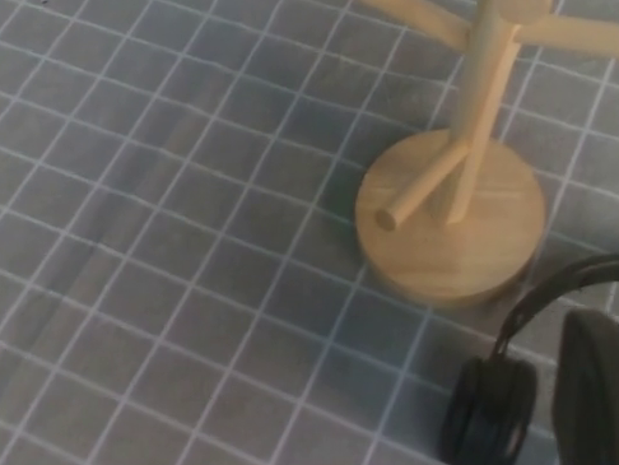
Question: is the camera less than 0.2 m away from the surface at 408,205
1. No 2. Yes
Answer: 1

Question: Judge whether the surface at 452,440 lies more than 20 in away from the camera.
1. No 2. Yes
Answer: 1

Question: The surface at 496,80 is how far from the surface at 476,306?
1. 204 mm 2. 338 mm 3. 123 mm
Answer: 3

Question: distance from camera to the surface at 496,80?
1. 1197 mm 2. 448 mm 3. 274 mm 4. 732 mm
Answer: 3

